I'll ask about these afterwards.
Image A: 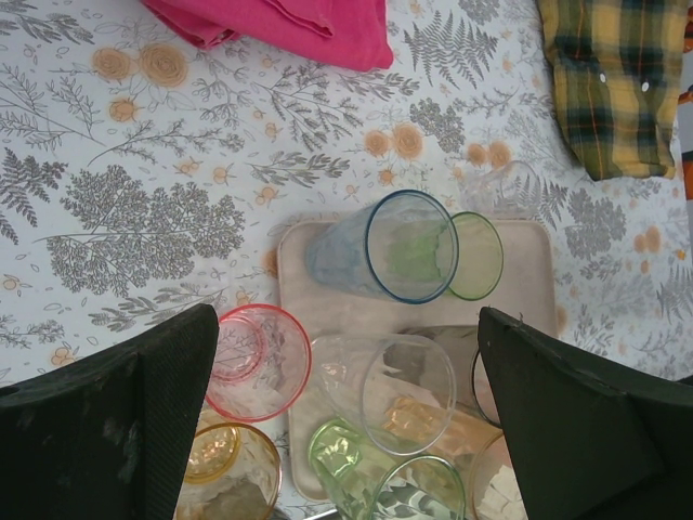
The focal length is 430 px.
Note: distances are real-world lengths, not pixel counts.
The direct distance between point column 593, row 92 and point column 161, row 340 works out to 67.7 cm.
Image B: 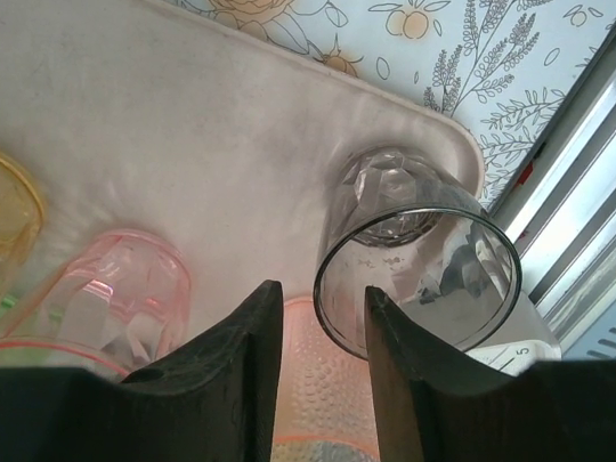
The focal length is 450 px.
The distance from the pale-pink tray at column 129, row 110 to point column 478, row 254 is 16.3 cm.
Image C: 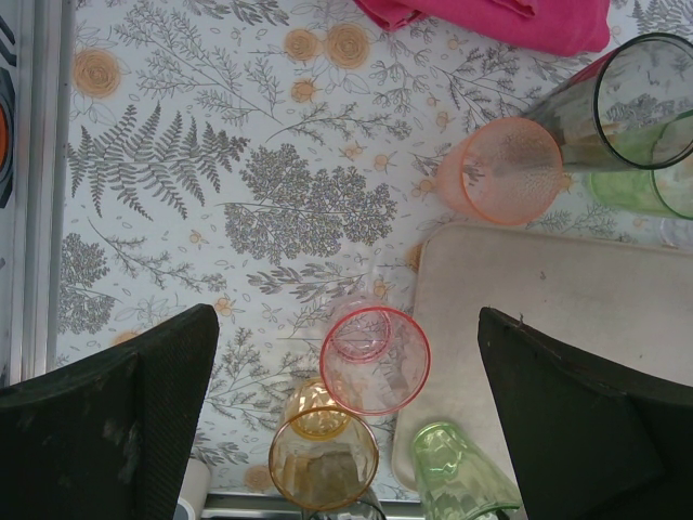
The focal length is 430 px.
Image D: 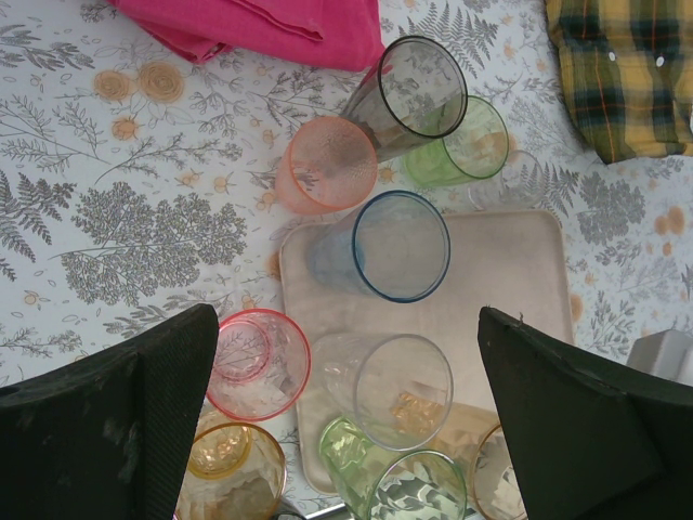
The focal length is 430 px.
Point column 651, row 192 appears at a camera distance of 65.7 cm.
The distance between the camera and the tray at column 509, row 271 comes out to 52.9 cm.
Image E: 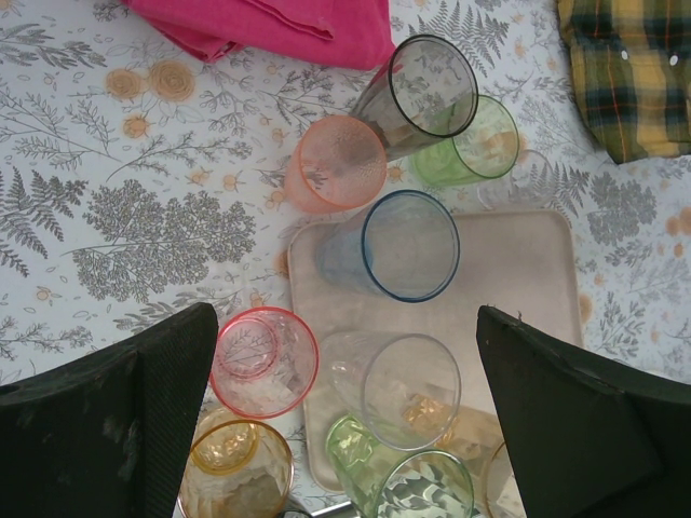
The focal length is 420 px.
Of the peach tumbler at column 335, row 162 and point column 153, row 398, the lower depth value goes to point column 153, row 398.
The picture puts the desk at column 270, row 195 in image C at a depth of 38.3 cm.
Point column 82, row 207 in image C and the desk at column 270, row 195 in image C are 16.4 cm apart.
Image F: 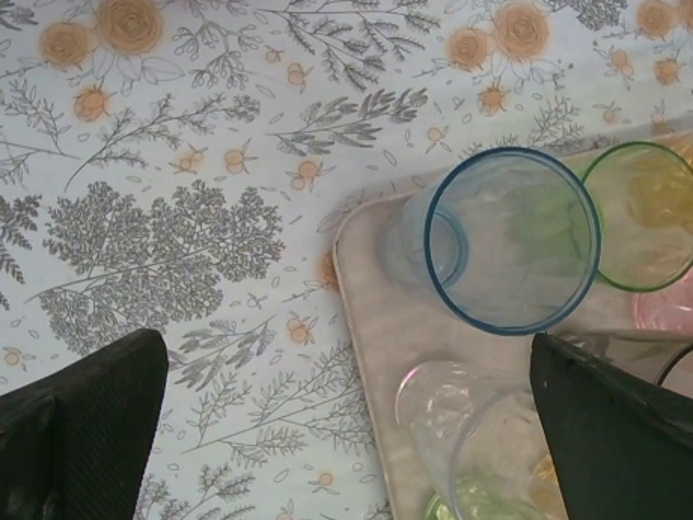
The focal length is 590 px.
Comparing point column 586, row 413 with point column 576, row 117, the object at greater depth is point column 576, row 117.
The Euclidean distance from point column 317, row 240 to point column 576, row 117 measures 20.5 cm.
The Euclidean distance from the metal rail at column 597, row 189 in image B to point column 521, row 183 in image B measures 4.0 cm.
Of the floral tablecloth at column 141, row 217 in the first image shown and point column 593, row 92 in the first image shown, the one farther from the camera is point column 593, row 92 in the first image shown.
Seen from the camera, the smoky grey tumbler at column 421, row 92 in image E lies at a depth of 39.1 cm.
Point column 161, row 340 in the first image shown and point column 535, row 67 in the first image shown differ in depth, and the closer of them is point column 161, row 340 in the first image shown.
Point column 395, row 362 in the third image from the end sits 32.9 cm from the camera.
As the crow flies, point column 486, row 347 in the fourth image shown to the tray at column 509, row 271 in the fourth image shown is 42.3 cm.
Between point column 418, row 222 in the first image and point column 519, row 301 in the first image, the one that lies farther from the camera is point column 519, row 301 in the first image.
